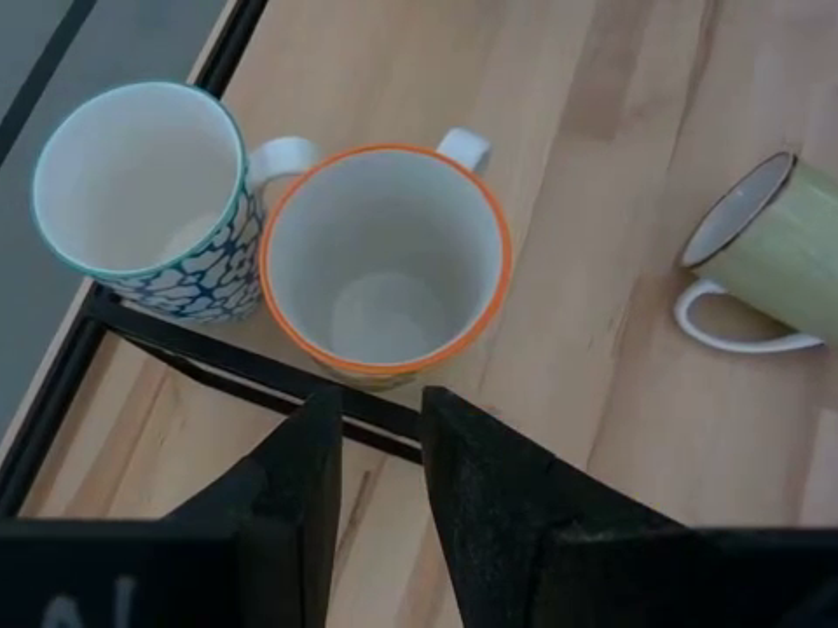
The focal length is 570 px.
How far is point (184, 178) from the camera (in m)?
0.24
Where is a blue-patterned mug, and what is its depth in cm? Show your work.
Location: (151, 182)
Opposite edges: (119, 293), (210, 97)
Size in pixels = sqrt((210 - 119)**2 + (293 - 97)**2) = 216 px
Actual size ~ 8.2 cm
Depth = focal length * actual size / size in pixels = 570 * 8.2 / 216 = 21.6 cm
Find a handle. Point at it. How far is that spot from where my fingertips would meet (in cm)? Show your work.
Where the fingertips would meet: pixel (391, 419), depth ~ 11.0 cm
Handle: pixel (465, 145), depth ~ 21.3 cm
Forward = object depth - fingertip depth = 21.3 - 11.0 = 10.3 cm
Right of the fingertips ~ 3.7 cm
Down from the fingertips ~ -8.5 cm
Straight-line distance = sqrt(forward**2 + right**2 + down**2) = sqrt(10.3**2 + 3.7**2 + (-8.5)**2) = 13.9 cm
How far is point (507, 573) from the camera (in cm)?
6.8
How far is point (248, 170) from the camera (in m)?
0.21
